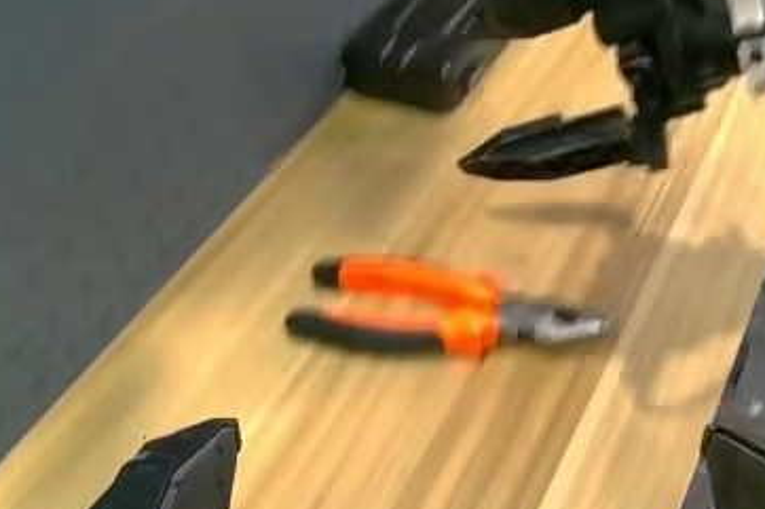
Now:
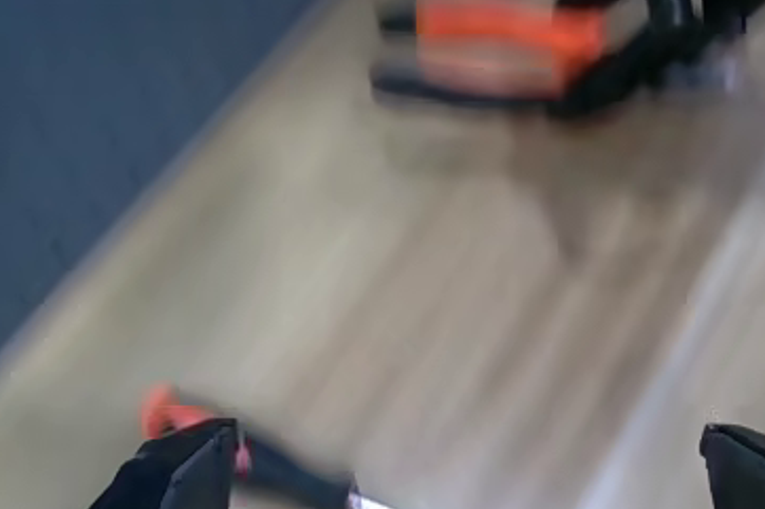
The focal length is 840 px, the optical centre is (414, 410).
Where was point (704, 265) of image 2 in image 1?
[566, 443]
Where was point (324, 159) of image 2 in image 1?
[220, 359]
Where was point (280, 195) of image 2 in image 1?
[178, 394]
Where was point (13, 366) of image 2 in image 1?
out of view
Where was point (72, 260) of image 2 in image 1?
out of view
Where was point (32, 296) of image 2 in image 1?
out of view
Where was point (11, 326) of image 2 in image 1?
out of view
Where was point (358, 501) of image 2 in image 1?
out of view
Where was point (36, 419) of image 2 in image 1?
out of view
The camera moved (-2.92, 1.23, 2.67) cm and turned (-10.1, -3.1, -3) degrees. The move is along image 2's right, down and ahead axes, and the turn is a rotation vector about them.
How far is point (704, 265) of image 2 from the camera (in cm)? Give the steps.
In image 1: (566, 443)
Lens distortion: small
Corrected for the turn = (566, 443) rotated by (10.1, 3.1, 3) degrees = (617, 303)
Shift in x = 617 - 704 = -87 px
Pixels from centre = 617 - 414 = 203 px
Depth = (focal length * move right - pixels from centre * move ahead) / shift = (840 * (-2.92) - 203 * 2.67) / (-87) = (-2452.8 - 542.01) / (-87) = -2994.81 / (-87) = 34.4 cm
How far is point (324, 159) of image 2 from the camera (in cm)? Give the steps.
In image 1: (220, 359)
Lens distortion: small
Corrected for the turn = (220, 359) rotated by (10.1, 3.1, 3) degrees = (270, 199)
Shift in x = 270 - 324 = -54 px
Pixels from centre = 270 - 414 = -144 px
Depth = (focal length * move right - pixels from centre * move ahead) / shift = (840 * (-2.92) - (-144) * 2.67) / (-54) = (-2452.8 - (-384.48)) / (-54) = -2068.32 / (-54) = 38.3 cm
